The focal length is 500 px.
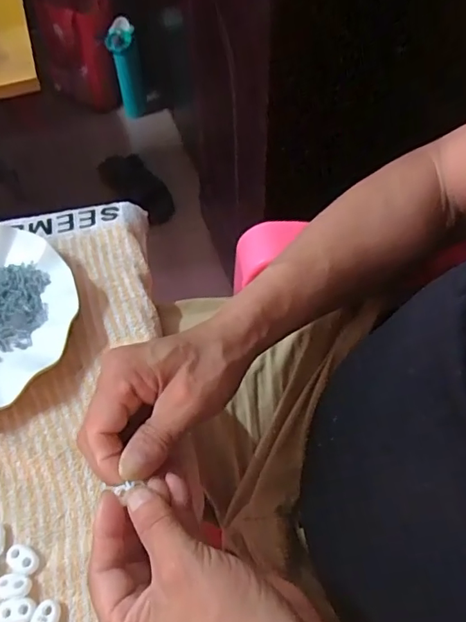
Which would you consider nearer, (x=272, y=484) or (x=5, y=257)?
(x=272, y=484)

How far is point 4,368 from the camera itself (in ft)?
1.211

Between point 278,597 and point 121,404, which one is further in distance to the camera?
point 121,404

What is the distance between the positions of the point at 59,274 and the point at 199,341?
0.170 meters

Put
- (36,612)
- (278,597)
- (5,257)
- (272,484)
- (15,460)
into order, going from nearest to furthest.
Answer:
1. (278,597)
2. (36,612)
3. (15,460)
4. (272,484)
5. (5,257)

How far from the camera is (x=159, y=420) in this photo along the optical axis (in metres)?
0.280

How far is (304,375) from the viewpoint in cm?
39.4

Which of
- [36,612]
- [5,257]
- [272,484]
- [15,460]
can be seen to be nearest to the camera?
[36,612]

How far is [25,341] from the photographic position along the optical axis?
0.387 metres

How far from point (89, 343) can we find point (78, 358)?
0.015 meters

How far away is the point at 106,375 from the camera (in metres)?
0.283

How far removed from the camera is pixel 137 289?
422 millimetres

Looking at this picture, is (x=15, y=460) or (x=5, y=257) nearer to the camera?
(x=15, y=460)

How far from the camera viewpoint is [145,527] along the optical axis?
244mm

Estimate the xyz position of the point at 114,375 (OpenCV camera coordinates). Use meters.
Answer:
(-0.069, 0.040, 0.282)

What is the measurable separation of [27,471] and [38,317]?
0.127m

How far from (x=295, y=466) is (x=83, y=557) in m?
0.168

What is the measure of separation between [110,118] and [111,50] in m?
0.145

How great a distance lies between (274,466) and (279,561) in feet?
0.232

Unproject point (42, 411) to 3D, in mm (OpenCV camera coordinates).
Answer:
(-142, 78, 354)

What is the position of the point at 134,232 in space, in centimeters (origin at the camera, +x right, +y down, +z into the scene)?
(-9.1, -6.4, 46.5)

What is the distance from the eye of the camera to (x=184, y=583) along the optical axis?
209mm

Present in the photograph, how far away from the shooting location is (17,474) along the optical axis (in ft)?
1.062
